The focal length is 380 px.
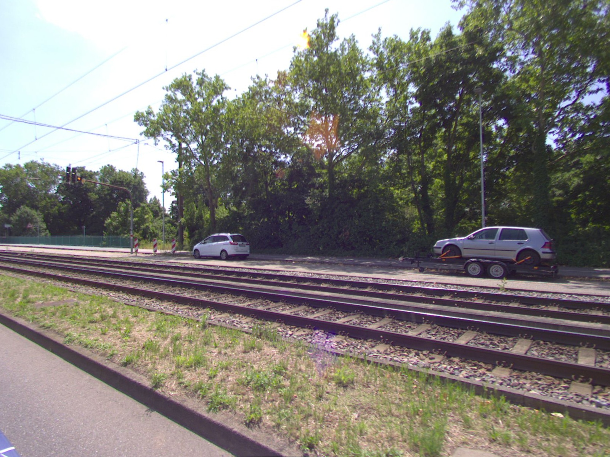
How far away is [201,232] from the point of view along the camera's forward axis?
35.4 meters

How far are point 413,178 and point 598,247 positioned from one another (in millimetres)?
10067

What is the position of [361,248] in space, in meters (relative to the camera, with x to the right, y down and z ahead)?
(3.54, 1.20, 24.18)

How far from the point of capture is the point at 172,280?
11.5 meters

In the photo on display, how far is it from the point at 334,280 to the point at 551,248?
7845 mm

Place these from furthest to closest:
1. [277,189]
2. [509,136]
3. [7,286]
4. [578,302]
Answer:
[277,189] > [509,136] > [7,286] > [578,302]

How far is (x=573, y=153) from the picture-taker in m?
20.4

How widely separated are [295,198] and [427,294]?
18750 millimetres

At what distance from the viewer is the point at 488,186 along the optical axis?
2456 cm

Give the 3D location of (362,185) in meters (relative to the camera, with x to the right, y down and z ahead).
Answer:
(4.08, -2.96, 27.44)

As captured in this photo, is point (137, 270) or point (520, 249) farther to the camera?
point (137, 270)

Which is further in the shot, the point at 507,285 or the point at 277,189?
the point at 277,189

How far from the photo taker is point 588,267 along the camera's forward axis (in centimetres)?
1681

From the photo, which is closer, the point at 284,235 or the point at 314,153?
the point at 314,153

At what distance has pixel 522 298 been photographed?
832 cm

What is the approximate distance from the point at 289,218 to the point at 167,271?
1767 cm

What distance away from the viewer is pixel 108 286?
9.79 metres

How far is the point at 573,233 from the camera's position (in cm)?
1889

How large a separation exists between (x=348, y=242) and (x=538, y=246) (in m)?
12.1

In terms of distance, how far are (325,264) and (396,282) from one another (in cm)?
932

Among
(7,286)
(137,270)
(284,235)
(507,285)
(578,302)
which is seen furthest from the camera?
(284,235)

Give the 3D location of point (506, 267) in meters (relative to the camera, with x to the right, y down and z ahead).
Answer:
(7.02, 1.34, 13.84)

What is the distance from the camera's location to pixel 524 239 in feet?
45.7
